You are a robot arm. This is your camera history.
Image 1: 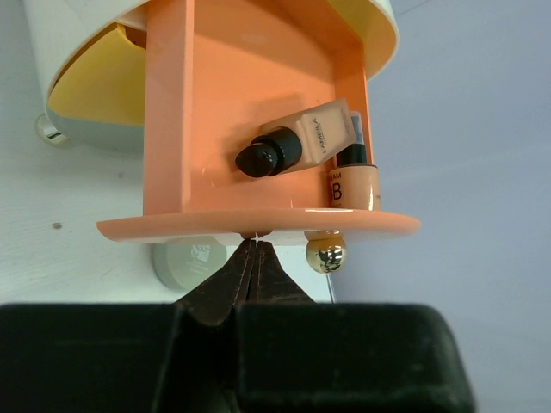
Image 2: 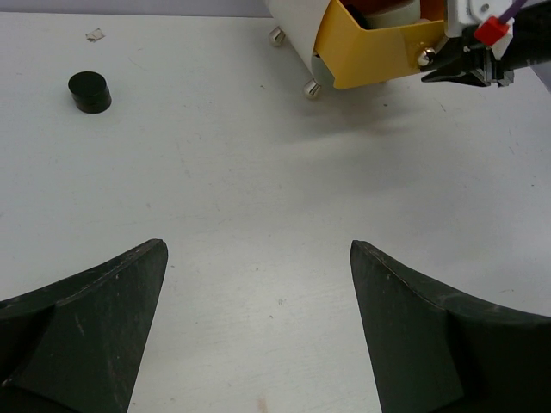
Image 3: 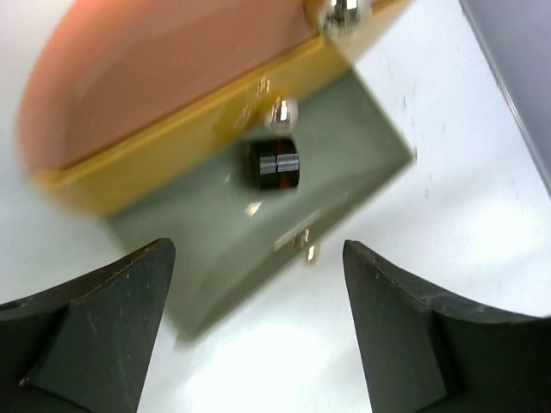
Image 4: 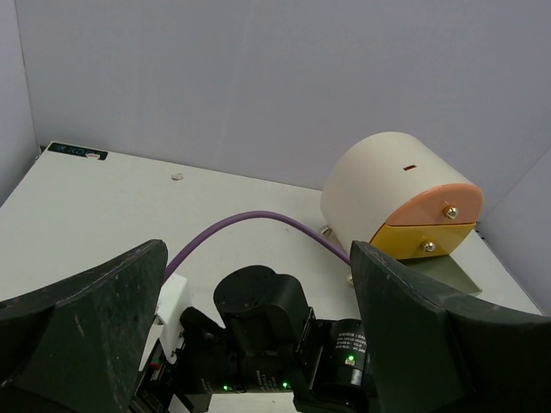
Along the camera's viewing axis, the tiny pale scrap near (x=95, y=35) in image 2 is 50.8 cm out.
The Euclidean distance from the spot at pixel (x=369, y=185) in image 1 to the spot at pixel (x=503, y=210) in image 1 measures 36.9 cm.
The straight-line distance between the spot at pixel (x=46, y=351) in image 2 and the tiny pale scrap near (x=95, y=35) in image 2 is 57.0 cm.
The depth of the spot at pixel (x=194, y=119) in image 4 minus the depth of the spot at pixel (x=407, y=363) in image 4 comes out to 62.7 cm.
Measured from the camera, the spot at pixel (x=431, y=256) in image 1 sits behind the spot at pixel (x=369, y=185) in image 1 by 31.9 cm.
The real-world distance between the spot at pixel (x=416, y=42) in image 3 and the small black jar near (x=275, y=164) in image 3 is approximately 29.1 cm.
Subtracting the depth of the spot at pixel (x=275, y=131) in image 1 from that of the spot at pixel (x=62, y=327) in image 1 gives -14.7 cm.
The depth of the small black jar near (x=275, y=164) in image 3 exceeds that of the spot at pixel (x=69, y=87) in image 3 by 17.5 cm.
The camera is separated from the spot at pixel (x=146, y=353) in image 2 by 33.2 cm.
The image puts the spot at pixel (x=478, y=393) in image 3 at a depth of 5.9 cm.
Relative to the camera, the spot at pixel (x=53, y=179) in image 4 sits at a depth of 62.7 cm.
